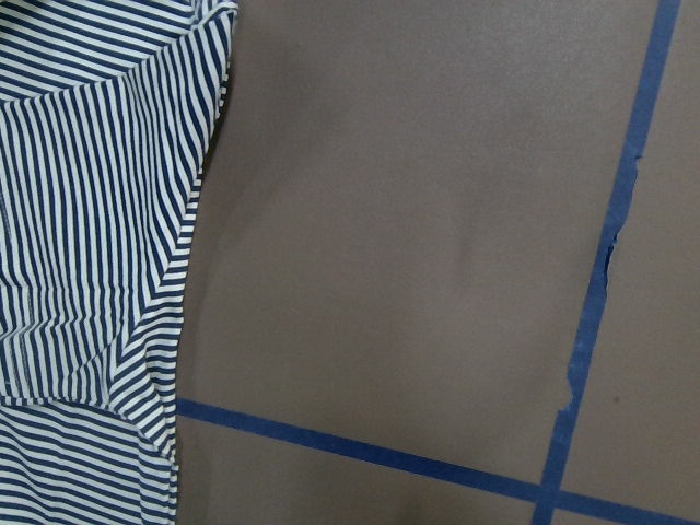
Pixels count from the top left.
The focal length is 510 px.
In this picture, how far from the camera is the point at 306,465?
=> 27.0 cm
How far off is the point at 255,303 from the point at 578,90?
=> 19.7 cm
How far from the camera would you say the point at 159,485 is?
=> 26.5 cm
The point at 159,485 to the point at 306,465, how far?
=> 7.8 cm
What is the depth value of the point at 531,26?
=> 25.2 cm
